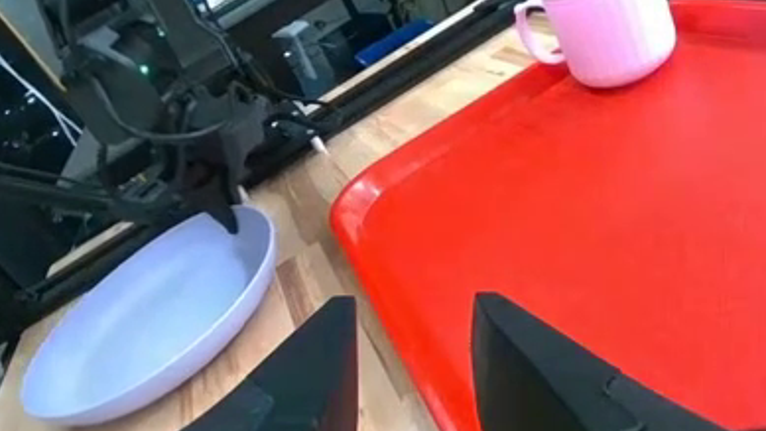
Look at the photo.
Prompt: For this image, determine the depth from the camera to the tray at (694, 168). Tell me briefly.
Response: It's about 38.4 cm away.

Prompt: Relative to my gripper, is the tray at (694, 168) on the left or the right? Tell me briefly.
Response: I'd say right.

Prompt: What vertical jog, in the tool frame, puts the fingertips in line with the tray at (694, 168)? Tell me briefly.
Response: You'd move 5.6 cm down.

